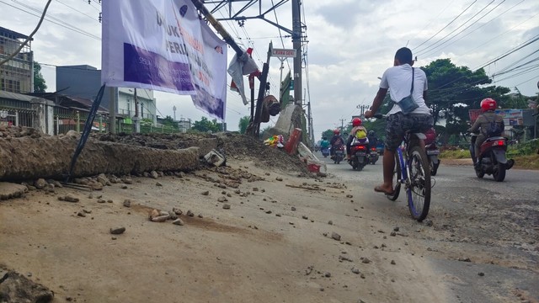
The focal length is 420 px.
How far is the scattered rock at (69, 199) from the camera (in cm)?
245.5
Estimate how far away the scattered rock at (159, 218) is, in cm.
250.6
